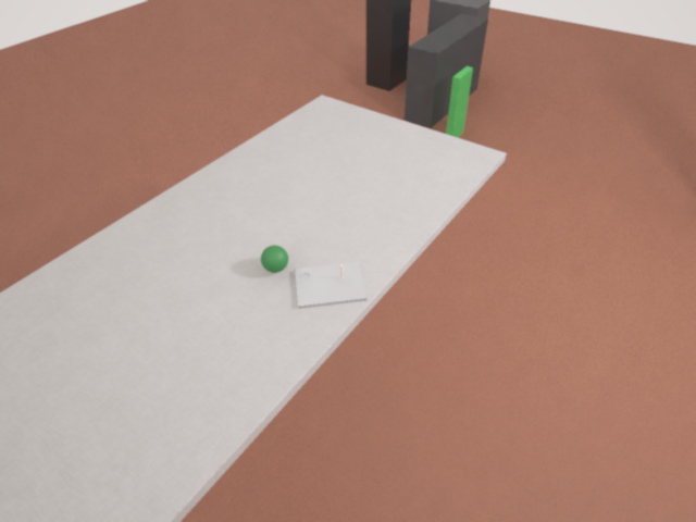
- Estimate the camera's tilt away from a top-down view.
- 46 deg
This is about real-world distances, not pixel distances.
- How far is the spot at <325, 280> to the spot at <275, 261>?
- 12.4 cm
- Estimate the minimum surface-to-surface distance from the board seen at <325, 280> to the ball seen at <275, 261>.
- 2.0 cm
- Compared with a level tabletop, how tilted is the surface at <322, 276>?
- 0 deg
